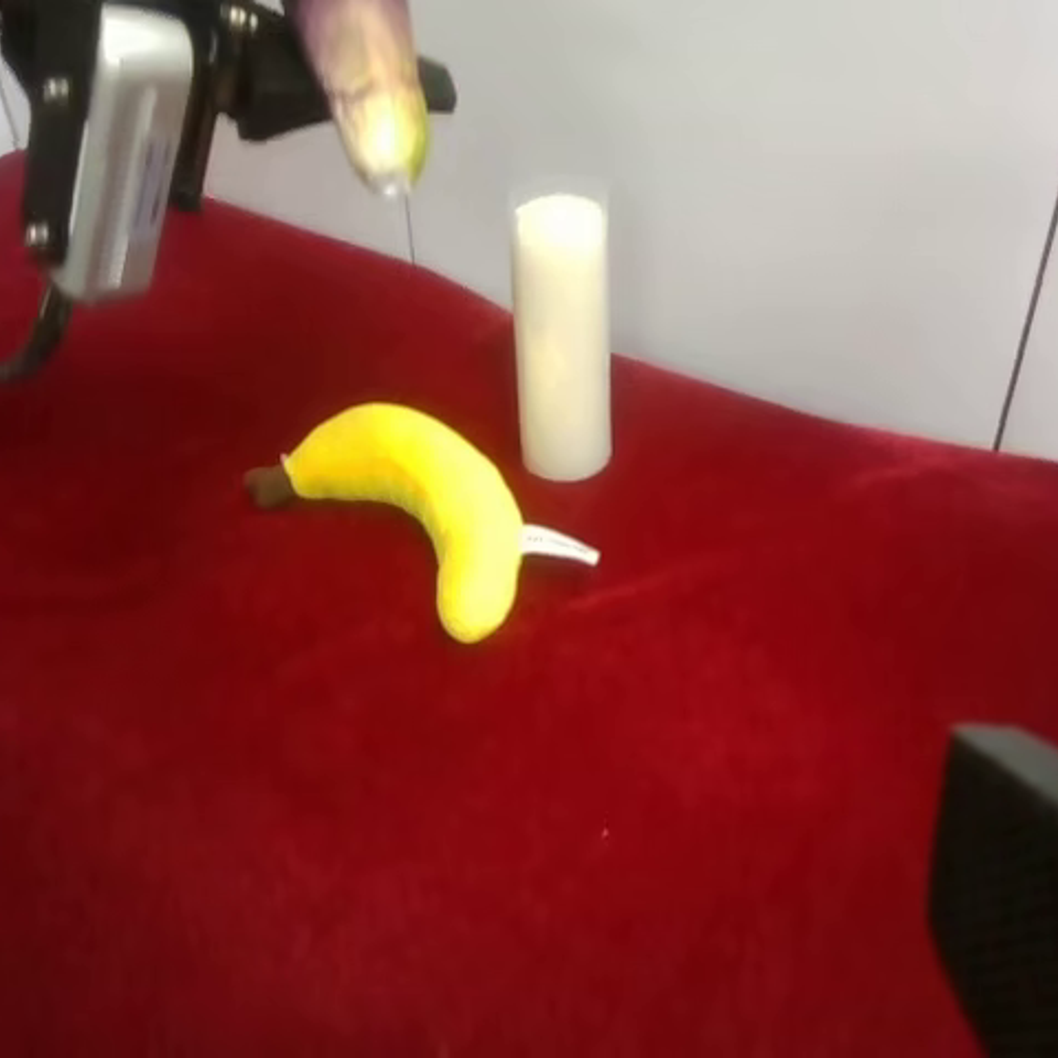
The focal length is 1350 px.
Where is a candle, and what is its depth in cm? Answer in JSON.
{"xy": [563, 230], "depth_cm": 62.9}
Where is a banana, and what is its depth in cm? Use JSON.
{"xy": [380, 452], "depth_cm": 68.3}
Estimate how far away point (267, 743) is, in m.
0.583
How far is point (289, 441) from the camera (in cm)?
74.2
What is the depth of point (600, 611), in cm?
63.4
